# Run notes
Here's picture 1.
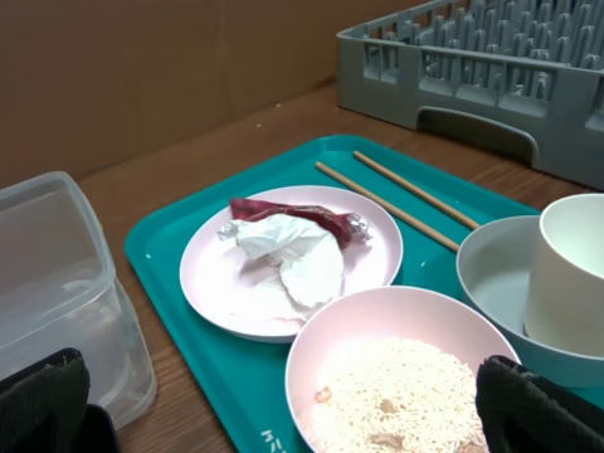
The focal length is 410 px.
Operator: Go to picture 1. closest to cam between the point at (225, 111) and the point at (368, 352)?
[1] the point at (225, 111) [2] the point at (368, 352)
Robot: [2] the point at (368, 352)
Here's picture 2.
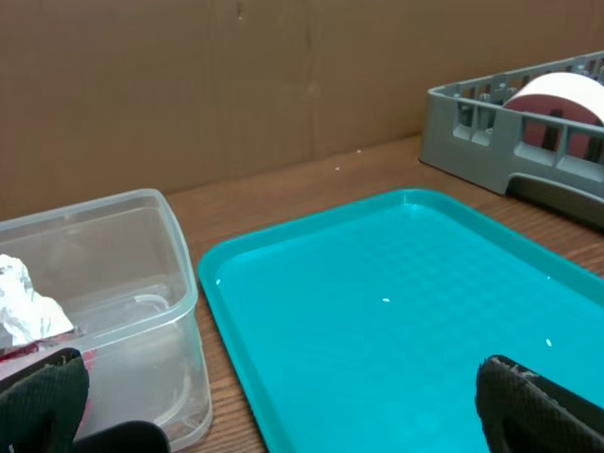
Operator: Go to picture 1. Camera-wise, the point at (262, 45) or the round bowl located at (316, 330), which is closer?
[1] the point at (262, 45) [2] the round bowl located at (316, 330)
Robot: [2] the round bowl located at (316, 330)
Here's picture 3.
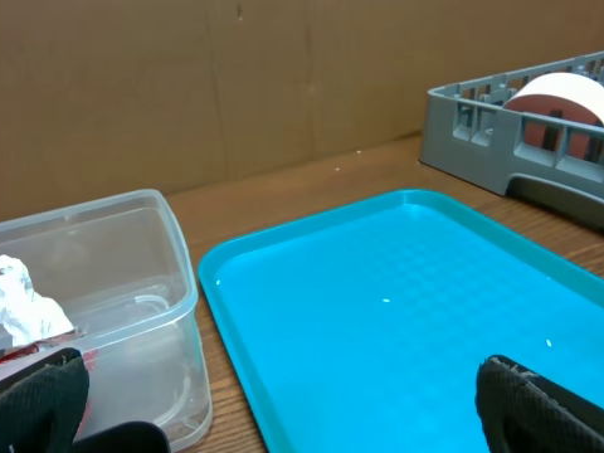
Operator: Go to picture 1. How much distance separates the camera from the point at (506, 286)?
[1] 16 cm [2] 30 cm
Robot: [2] 30 cm
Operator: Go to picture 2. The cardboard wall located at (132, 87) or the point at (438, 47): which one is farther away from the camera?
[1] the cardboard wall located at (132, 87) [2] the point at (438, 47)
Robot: [2] the point at (438, 47)
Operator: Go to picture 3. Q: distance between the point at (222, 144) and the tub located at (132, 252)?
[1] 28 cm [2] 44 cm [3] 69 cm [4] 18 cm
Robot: [1] 28 cm
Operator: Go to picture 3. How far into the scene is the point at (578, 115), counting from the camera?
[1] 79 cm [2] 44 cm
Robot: [2] 44 cm
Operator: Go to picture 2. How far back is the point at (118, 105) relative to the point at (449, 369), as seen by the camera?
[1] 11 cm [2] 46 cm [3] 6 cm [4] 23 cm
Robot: [4] 23 cm
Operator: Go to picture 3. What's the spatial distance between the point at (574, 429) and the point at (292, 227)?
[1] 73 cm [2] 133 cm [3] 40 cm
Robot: [3] 40 cm
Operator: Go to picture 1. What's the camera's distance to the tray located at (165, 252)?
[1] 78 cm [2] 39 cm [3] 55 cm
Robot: [2] 39 cm
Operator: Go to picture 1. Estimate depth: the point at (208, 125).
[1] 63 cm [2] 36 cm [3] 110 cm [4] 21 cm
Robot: [1] 63 cm
